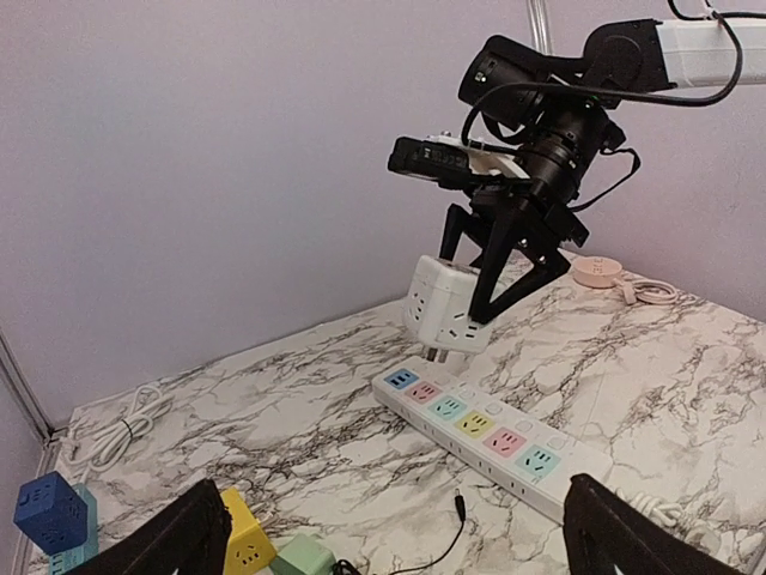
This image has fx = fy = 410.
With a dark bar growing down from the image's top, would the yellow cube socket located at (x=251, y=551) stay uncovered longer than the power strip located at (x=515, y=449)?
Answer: yes
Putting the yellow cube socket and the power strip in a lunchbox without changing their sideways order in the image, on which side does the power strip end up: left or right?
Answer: right
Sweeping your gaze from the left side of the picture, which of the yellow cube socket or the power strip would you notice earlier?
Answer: the yellow cube socket
